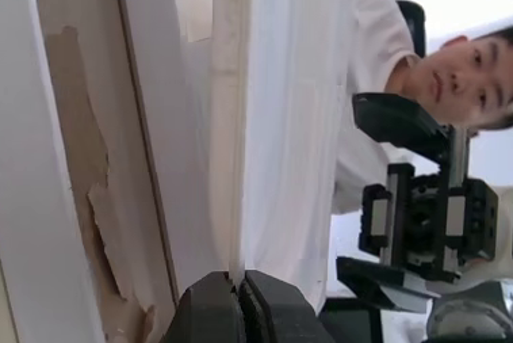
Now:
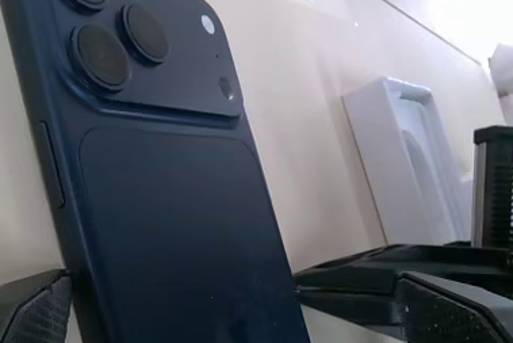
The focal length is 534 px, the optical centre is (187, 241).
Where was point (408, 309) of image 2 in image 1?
on the gripper
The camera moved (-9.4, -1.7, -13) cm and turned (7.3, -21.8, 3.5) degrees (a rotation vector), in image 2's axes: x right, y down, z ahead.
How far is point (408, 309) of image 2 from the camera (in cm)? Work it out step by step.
Match in image 1: it moves with the camera, so can't triangulate
Depth by eye ≈ 9.9 cm
